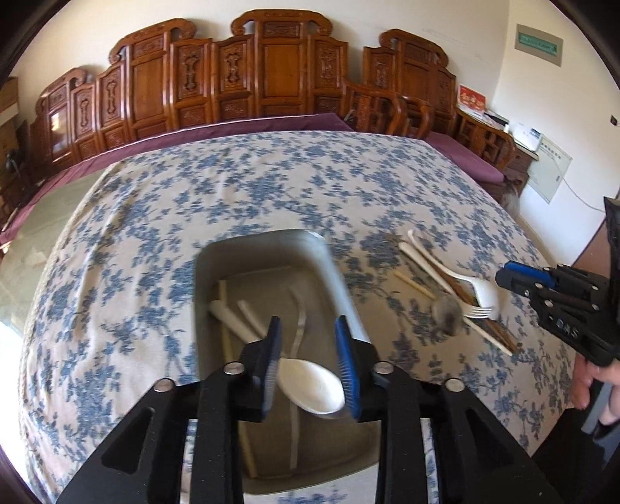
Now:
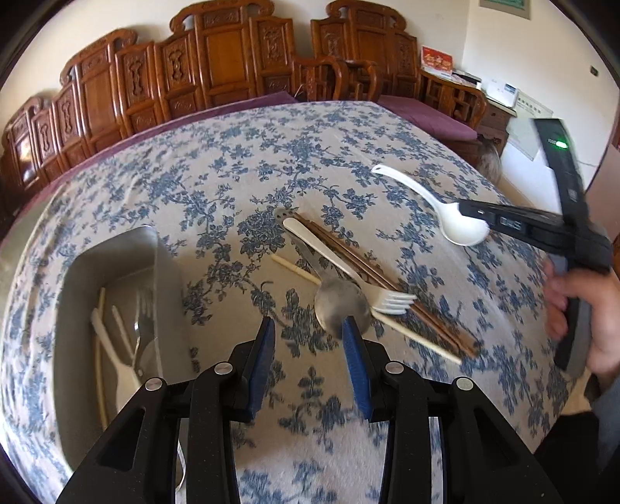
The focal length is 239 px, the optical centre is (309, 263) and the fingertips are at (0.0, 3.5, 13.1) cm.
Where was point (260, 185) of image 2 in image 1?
[365, 210]
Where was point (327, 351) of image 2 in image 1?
[441, 343]
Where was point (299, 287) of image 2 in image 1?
[417, 297]
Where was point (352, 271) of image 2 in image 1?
[450, 289]
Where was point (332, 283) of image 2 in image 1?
[443, 296]
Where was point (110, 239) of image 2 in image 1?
[258, 235]
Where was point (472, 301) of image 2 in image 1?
[514, 316]
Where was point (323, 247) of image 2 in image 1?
[431, 269]
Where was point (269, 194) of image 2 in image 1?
[375, 219]
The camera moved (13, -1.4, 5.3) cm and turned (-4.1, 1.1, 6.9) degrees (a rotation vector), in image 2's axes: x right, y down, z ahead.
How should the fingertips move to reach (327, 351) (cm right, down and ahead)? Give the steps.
In image 1: (441, 343)
Lens distortion: too large to triangulate
Depth by eye ~ 16.9 cm
Right of the camera ~ 1.3 cm
Down from the camera ~ 6.5 cm
Offset = (right, down, depth) - fingertips = (1.3, 6.5, 16.9) - (0.0, 3.5, 13.1) = (1.3, 3.0, 3.8) cm
Between the fingers? no
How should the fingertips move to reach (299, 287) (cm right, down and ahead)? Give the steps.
In image 1: (417, 297)
Lens distortion: too large to triangulate
Depth by eye ~ 20.3 cm
Right of the camera = (x - centre x) * depth / focal length = (299 - 309) * 20.3 / 239 = -0.8 cm
Down from the camera = (y - centre y) * depth / focal length = (287 - 263) * 20.3 / 239 = 2.0 cm
Offset = (right, down, depth) - fingertips = (-0.8, 2.0, 20.3) - (0.0, 3.5, 13.1) = (-0.8, -1.5, 7.2) cm
Between the fingers? no
